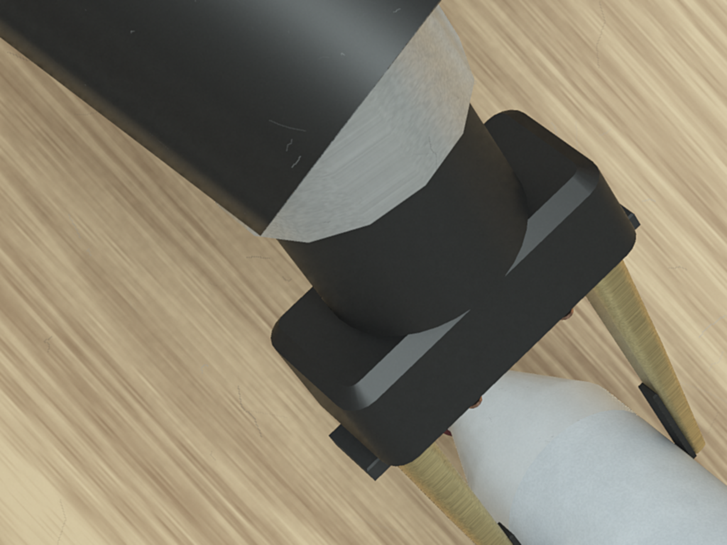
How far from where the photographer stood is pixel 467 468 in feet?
2.702

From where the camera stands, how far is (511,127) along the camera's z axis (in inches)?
28.12

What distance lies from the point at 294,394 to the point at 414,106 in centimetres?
35.5

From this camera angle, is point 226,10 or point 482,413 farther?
point 482,413

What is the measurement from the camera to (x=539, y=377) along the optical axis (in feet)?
2.717

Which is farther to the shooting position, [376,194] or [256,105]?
[376,194]

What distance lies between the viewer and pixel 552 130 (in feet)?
3.168

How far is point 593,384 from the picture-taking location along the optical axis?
82.2 cm

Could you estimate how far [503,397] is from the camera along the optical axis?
2.695 feet

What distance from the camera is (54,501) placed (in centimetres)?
97.4

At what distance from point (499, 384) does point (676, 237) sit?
162 millimetres

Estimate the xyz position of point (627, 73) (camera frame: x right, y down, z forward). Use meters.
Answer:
(0.094, -0.071, 0.964)

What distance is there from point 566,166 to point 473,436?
0.147 m

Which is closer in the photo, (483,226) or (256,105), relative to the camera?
(256,105)

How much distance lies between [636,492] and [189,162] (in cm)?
22.9

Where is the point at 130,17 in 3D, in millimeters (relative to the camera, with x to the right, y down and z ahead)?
(-50, -54, 576)

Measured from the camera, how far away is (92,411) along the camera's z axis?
972 millimetres
